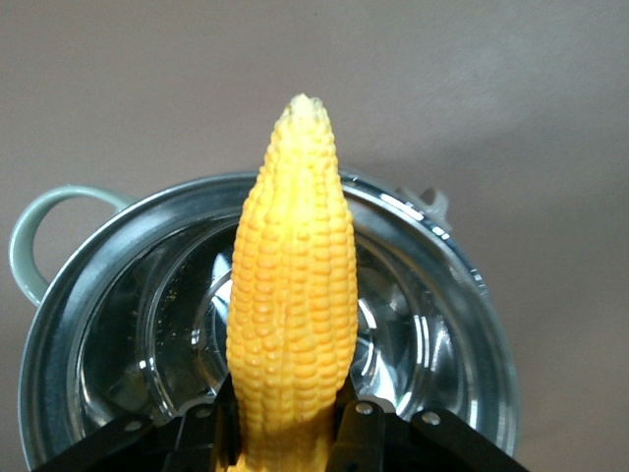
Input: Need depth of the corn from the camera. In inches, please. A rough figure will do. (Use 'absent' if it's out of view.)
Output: 4
